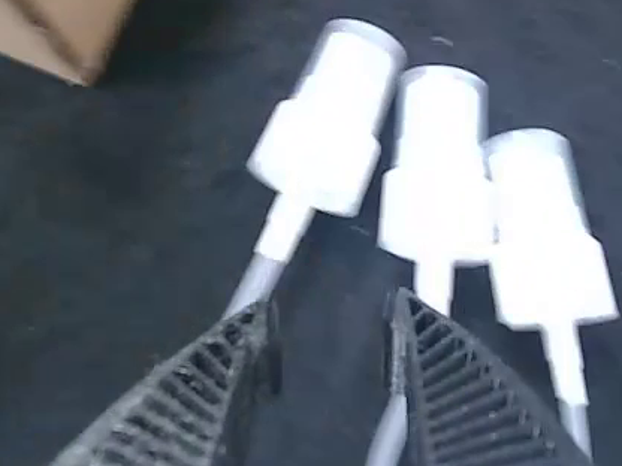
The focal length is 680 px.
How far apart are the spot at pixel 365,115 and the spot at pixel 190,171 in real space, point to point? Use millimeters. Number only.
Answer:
46
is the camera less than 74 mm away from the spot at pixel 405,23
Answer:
nope
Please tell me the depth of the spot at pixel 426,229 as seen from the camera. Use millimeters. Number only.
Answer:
147
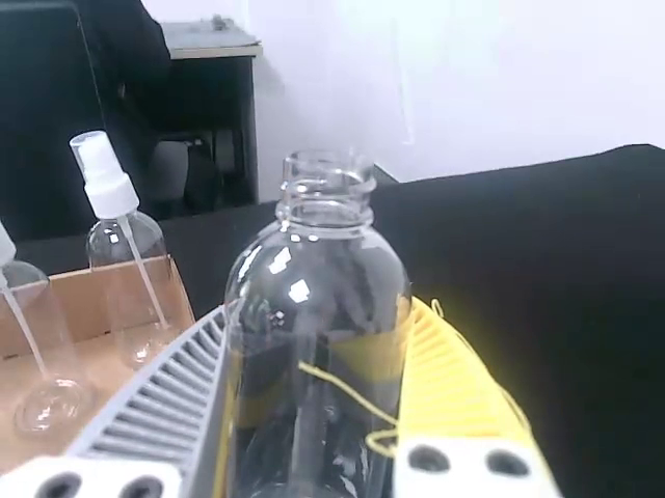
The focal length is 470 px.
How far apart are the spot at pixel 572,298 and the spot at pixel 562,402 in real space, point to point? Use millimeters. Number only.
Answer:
122
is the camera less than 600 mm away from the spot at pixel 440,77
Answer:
nope
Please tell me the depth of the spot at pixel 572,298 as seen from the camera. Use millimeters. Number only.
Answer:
382
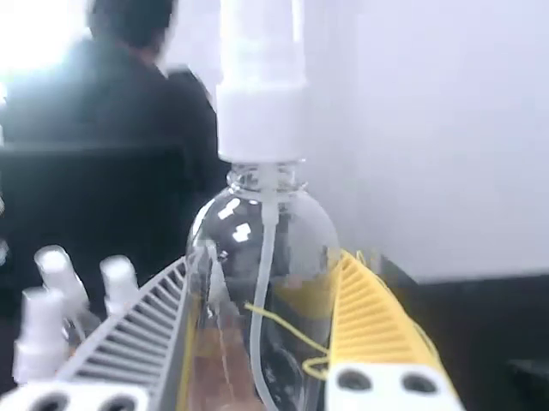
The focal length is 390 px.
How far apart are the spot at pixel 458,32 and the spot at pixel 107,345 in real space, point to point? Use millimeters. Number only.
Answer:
1042
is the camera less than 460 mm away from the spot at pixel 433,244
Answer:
nope
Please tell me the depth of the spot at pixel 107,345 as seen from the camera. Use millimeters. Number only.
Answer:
82
